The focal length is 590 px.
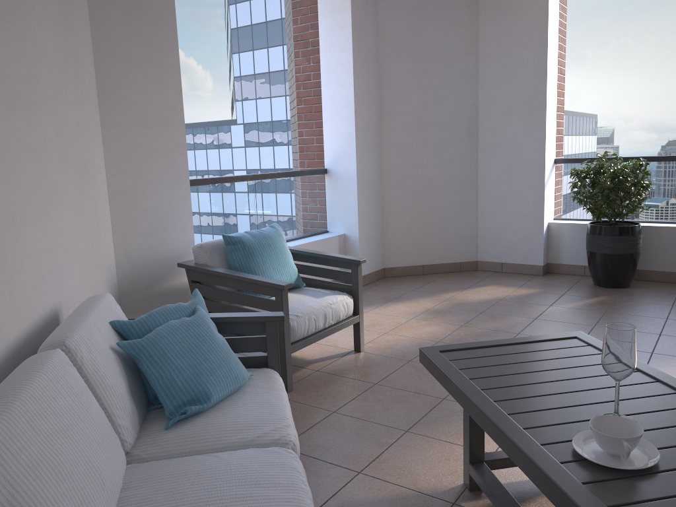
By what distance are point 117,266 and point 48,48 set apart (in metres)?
1.34

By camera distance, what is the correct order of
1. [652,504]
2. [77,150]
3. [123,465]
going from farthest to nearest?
[77,150] → [123,465] → [652,504]

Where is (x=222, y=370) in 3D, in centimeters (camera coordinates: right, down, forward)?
(-40, 41, 205)

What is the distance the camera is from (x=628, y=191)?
196 inches

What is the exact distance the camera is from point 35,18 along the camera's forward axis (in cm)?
215

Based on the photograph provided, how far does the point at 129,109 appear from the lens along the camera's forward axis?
329 cm

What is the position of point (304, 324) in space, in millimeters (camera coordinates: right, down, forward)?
(-182, 388, 3200)

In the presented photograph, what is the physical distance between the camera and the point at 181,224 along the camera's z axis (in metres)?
3.65

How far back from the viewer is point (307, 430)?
8.83 ft

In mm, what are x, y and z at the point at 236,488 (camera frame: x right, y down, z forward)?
(-260, 603, 1500)

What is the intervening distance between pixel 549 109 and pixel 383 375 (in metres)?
3.40

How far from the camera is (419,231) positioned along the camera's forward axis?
5811 mm

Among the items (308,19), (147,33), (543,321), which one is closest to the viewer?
(147,33)

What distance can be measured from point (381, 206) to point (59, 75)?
3.63 m

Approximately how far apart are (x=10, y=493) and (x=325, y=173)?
4.55 m

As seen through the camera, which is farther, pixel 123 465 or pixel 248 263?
pixel 248 263

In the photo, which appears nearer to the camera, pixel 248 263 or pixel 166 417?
pixel 166 417

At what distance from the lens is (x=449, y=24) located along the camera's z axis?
218 inches

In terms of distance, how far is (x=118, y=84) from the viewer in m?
3.23

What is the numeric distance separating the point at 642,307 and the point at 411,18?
323 centimetres

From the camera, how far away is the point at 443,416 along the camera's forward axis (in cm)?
278

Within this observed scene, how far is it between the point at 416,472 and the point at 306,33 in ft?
13.8

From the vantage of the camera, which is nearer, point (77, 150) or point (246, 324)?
point (246, 324)
